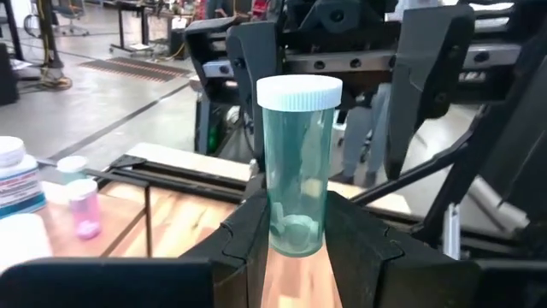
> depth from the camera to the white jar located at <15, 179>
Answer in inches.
The depth is 11.4 in.
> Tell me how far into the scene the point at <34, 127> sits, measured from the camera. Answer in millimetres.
Close to 2347 mm.
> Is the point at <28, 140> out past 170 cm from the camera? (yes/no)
Yes.
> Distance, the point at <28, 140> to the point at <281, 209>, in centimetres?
The distance is about 282.3 cm.
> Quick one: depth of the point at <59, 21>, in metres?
Maybe 5.107 m.
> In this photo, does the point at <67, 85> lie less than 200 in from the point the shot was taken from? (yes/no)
Yes.
